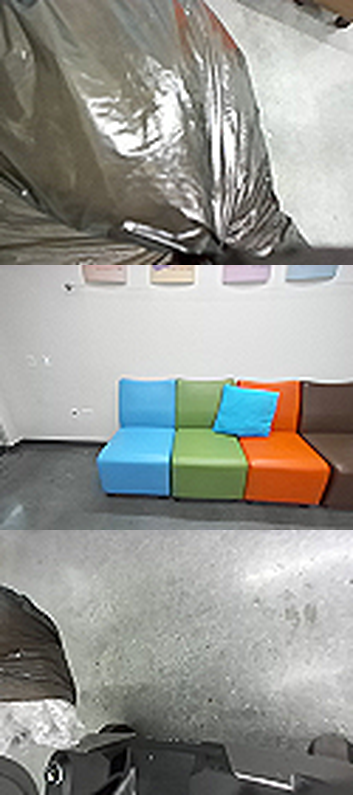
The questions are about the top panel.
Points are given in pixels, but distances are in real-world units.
How far apart, point to point, are pixel (340, 221) and pixel (250, 173)? A rough figure will do. Don't use digits.
One thousand five hundred thirty-two millimetres.

How far apart, point to point, are pixel (176, 103) and pixel (278, 100)? A rough figure will do. Don't use digits.
One thousand two hundred fifty millimetres.

How far apart, point to point, are pixel (176, 164) and pixel (198, 142)? A rough figure will do. Don't use digits.
Nineteen millimetres.

Is pixel (250, 173) farther from the camera than pixel (340, 221)? (Y/N)
N.

